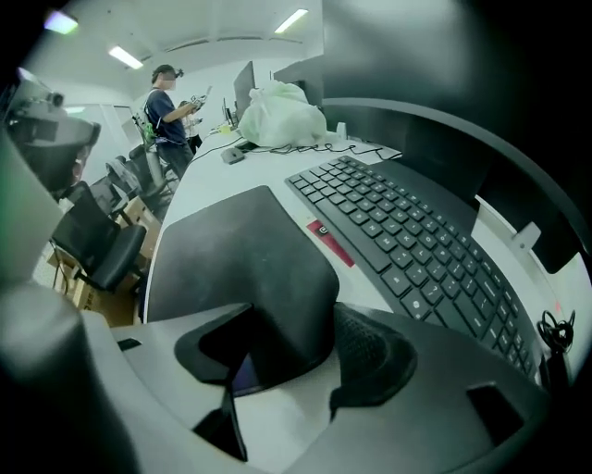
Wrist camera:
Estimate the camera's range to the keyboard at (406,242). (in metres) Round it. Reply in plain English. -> 0.11 meters or so.
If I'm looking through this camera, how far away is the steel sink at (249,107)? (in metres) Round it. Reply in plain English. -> The camera can't see the steel sink from here.
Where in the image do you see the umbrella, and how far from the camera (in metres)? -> I'd need a view that shows the umbrella, and this one doesn't.
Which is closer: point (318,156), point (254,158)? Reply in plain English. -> Point (318,156) is the nearer one.
